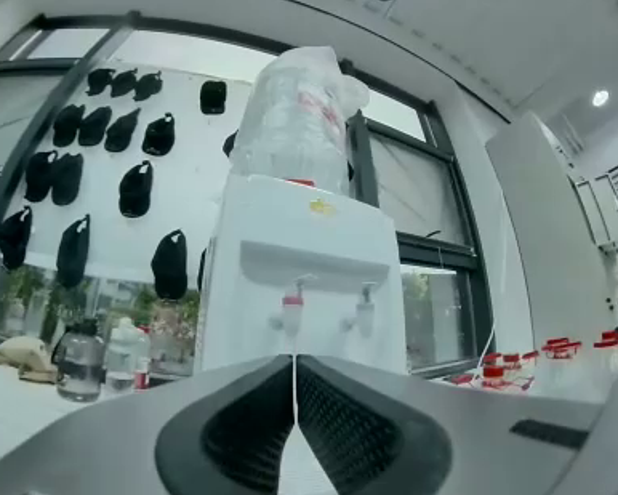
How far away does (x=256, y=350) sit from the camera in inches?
11.23

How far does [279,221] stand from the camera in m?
0.315

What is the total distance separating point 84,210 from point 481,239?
2.190 metres

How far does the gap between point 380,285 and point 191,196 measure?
2.884 ft

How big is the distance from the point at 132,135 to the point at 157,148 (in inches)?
6.47

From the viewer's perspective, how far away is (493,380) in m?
0.561

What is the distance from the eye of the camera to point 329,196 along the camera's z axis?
0.368m

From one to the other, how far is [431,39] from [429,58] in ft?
0.750

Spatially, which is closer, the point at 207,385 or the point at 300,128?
the point at 207,385

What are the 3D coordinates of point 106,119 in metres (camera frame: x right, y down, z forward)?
(-0.977, -0.624, 0.854)

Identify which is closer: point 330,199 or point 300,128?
point 330,199

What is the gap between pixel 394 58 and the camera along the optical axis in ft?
5.245

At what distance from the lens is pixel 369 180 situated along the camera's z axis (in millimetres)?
1250

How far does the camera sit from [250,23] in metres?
1.315

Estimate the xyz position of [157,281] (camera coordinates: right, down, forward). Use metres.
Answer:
(-0.534, 0.124, 0.759)

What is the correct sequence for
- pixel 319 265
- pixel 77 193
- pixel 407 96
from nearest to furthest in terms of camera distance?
pixel 319 265 → pixel 77 193 → pixel 407 96

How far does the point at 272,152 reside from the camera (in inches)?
17.05

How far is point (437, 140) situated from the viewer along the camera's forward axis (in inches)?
71.90

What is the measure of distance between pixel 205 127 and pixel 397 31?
1.779 metres

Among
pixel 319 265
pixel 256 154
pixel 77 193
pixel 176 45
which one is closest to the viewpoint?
pixel 319 265

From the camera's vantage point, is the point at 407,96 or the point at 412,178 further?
the point at 407,96

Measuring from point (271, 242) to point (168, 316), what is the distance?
75.1 centimetres

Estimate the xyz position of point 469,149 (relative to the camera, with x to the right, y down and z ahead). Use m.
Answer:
(1.212, -0.714, 1.561)
